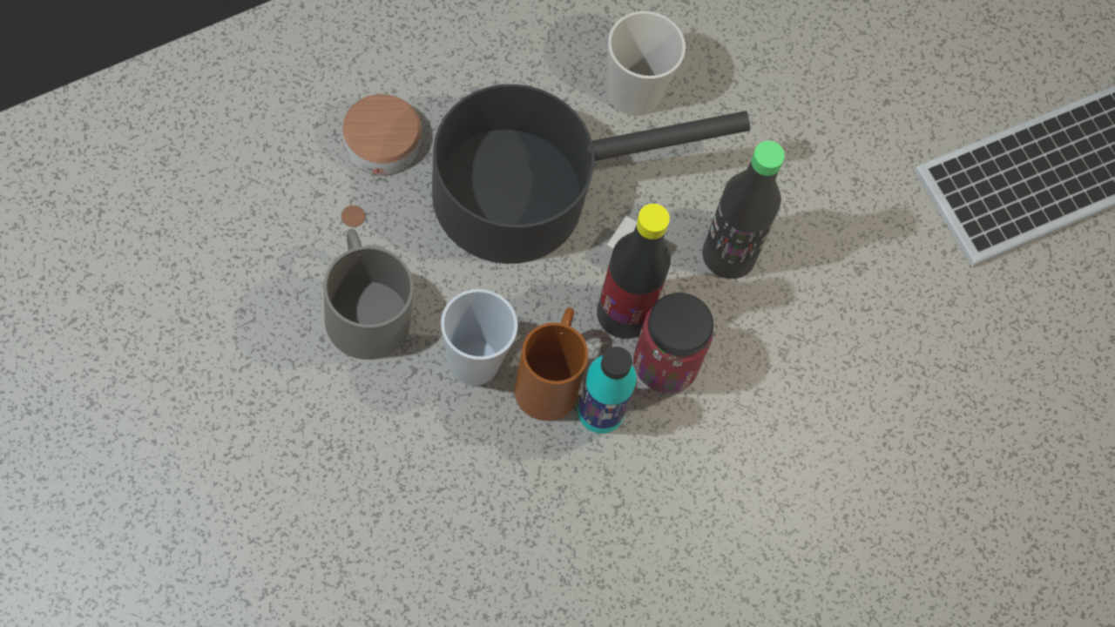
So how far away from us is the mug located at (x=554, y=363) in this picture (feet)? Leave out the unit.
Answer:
7.0
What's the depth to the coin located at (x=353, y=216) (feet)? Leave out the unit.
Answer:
7.2
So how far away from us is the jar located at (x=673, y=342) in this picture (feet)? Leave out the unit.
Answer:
6.7
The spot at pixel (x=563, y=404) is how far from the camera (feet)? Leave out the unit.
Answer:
6.9
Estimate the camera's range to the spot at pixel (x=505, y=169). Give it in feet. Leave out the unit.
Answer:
7.3
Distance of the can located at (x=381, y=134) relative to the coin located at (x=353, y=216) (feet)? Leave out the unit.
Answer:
0.3
